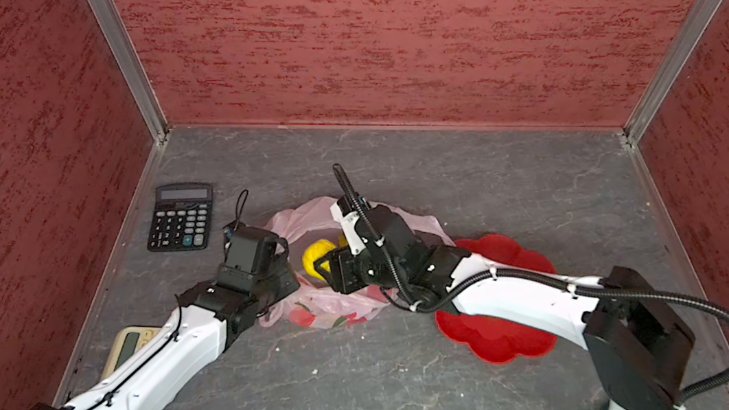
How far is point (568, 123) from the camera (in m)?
1.273
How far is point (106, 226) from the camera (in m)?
1.043
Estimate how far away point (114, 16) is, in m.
1.019
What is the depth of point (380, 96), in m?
1.189
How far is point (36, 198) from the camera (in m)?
0.829
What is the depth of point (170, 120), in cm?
126.8
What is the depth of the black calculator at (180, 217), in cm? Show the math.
Edge pixels: (150, 217), (211, 217)
Actual size ≈ 12.9 cm
Size in the image = 211 − 150 = 61 px
Focal length ≈ 500 px
Depth = focal length × actual size ÷ size in the image = 500 × 12.9 ÷ 61 = 105.7 cm
